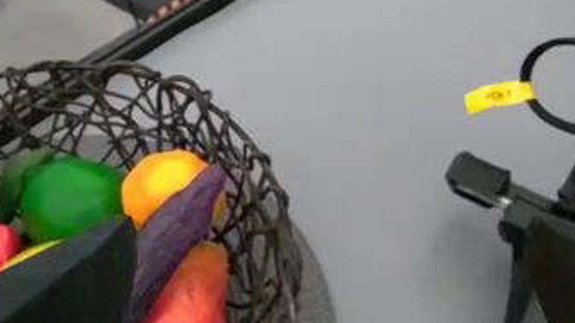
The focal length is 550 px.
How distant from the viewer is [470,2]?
56.7cm

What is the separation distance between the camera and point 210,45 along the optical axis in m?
0.540

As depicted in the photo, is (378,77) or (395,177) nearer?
(395,177)

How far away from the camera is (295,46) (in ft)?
1.753

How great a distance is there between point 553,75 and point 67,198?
1.350ft

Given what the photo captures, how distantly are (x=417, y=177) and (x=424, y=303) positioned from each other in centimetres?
10.4

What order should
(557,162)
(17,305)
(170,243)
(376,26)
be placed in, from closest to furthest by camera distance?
(17,305) → (170,243) → (557,162) → (376,26)

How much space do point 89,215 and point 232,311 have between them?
0.106 metres

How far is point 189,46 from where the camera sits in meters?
0.541

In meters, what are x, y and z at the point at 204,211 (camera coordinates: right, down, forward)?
(-0.042, 0.025, 0.277)

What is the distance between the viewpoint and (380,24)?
1.807ft

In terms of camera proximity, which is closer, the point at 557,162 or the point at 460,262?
the point at 460,262

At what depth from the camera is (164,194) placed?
29.4 cm

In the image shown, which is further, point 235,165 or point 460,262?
point 460,262

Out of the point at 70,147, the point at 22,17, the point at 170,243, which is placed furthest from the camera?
the point at 22,17

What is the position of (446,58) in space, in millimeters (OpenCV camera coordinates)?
(147, -95, 511)

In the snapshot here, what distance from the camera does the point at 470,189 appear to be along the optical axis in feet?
1.073

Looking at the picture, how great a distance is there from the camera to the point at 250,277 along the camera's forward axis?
1.054 feet

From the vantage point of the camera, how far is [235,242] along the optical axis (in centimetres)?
35.1

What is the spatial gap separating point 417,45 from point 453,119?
102 mm

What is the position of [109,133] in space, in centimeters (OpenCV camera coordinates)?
(-12.2, -1.9, 37.7)

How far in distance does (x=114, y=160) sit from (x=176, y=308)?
0.147 meters

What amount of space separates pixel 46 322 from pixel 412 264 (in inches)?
12.67
